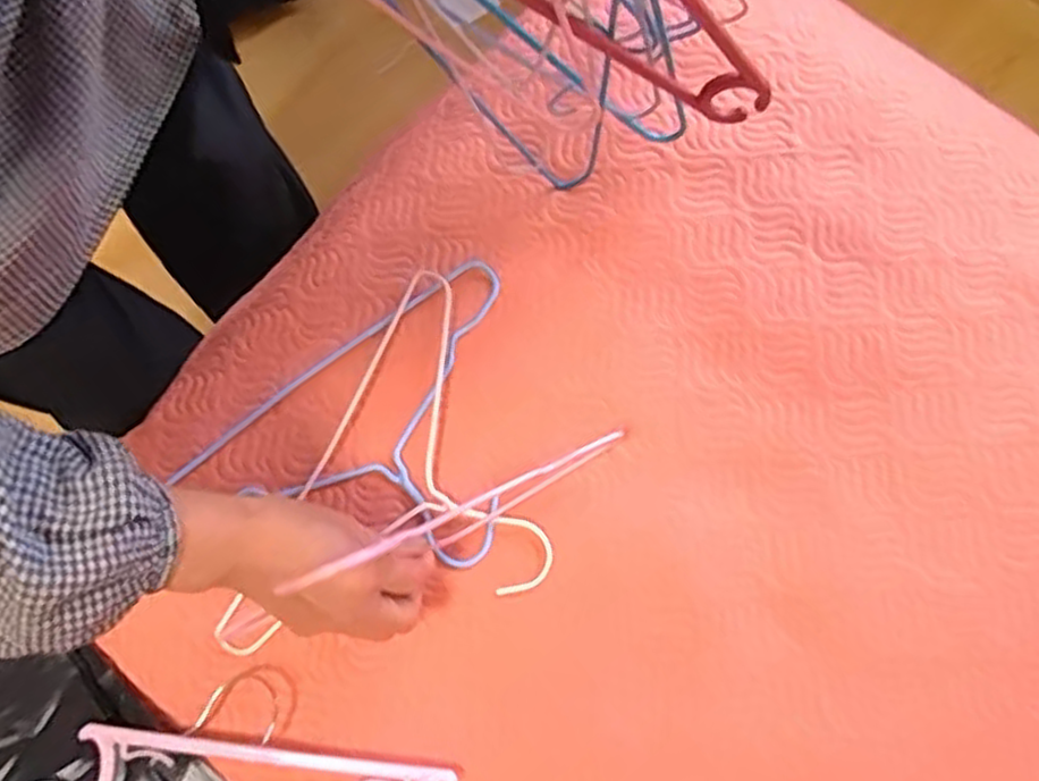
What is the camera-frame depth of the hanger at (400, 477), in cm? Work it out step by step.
Opposite edges: (216, 625), (554, 557)
Real size parallel to the image plane ≈ 23.9 cm
Size in pixels = √((554 − 216)² + (625 − 557)²) = 345 px
Focal length ≈ 800 px
Distance from the camera = focal length × real size ÷ size in pixels = 800 × 23.9 ÷ 345 = 55.4 cm
